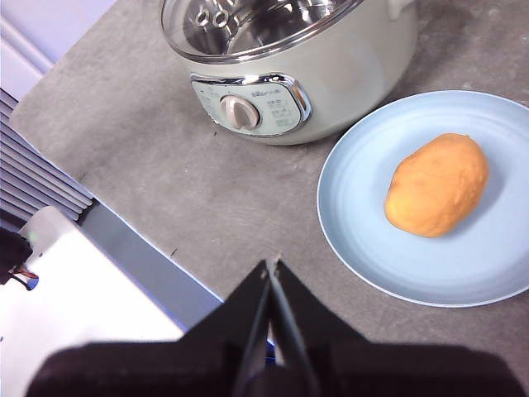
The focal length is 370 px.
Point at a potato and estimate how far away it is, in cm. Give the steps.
Location: (438, 184)
Opposite edges: (393, 224), (479, 148)
Size in pixels = sqrt((479 - 393)^2 + (224 - 148)^2) = 115 px
Actual size ≈ 8.6 cm
Depth = focal length * actual size / size in pixels = 370 * 8.6 / 115 = 27.7 cm
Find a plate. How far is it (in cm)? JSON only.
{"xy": [476, 265], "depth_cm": 28.7}
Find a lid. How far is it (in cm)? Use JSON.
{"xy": [259, 36], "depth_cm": 46.0}
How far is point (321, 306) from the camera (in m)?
0.10
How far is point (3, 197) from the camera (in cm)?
137.0
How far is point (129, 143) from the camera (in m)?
0.53
